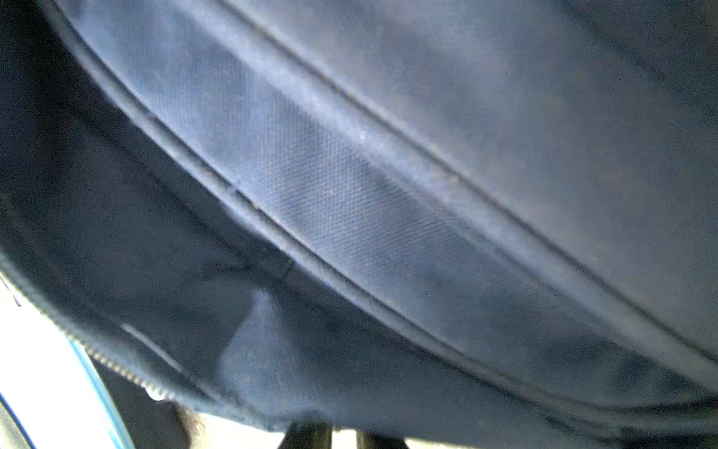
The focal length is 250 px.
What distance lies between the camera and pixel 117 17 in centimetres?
6.2

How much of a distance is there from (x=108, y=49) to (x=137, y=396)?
0.652 feet

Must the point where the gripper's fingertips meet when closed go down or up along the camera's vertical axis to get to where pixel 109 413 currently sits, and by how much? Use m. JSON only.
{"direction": "down", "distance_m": 0.061}

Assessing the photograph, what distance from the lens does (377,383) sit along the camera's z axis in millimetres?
83

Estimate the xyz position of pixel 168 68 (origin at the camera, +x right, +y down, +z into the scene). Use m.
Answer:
(-0.045, -0.037, 0.064)

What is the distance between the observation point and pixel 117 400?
0.161 meters

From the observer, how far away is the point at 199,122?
0.219ft

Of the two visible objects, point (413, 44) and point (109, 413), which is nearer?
point (413, 44)

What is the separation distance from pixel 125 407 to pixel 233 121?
20.4 cm

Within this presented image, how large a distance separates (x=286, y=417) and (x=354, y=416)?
0.027m

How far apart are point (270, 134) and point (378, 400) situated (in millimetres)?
76

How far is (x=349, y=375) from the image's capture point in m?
0.085

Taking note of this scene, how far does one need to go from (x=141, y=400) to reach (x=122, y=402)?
1.0 centimetres

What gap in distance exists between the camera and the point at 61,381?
0.512 feet

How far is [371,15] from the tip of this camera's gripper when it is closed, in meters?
0.100

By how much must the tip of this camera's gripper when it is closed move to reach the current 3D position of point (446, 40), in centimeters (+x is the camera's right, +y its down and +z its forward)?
(2.2, -8.7, -4.1)

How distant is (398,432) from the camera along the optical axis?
0.078 metres

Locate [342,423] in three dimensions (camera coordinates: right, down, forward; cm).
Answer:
(-0.1, 5.2, 7.0)

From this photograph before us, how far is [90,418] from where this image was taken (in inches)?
6.30

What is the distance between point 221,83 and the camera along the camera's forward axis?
0.063 m

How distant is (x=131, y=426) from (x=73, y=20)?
0.214 metres

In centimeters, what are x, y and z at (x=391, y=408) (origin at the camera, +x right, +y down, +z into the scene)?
(1.5, 5.5, 8.0)

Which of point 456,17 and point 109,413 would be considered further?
point 109,413
